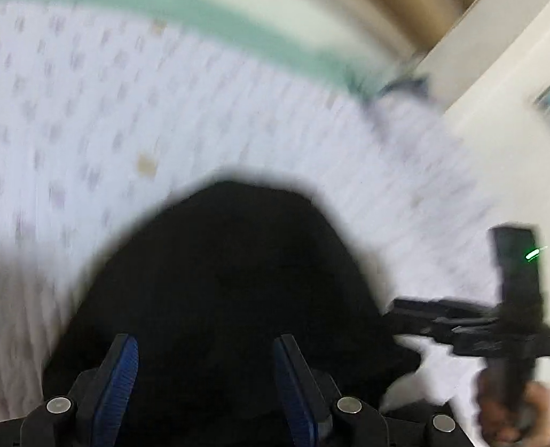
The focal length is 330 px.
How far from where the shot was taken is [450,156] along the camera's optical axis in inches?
27.66

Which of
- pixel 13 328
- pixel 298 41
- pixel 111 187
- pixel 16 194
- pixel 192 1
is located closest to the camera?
pixel 13 328

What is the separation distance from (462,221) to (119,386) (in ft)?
2.42

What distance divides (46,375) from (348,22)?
0.77 m

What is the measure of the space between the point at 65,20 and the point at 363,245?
44.9cm

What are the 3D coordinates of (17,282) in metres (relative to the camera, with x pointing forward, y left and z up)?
(0.145, 0.146, -0.031)

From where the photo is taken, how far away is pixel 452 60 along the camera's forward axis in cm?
75.4

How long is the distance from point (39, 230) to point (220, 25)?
440 mm

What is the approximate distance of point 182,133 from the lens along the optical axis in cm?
29.9

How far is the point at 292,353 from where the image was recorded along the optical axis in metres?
0.10

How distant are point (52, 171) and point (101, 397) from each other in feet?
0.61

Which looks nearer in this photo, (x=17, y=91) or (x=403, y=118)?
(x=17, y=91)

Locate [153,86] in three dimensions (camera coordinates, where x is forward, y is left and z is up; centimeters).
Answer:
(30.2, 11.7, 14.3)

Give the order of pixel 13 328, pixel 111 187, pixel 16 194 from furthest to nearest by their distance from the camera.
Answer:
pixel 111 187, pixel 16 194, pixel 13 328

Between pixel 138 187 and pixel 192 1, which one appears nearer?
pixel 138 187

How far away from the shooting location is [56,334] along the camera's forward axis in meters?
0.15

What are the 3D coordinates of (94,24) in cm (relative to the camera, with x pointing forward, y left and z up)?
(28.5, 18.8, 23.5)

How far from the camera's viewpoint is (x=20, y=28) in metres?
0.21

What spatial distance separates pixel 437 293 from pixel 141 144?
19.93 inches

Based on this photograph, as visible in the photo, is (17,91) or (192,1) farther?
(192,1)

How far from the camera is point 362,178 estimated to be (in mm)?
519

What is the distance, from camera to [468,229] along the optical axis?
645mm

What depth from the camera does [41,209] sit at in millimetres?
175
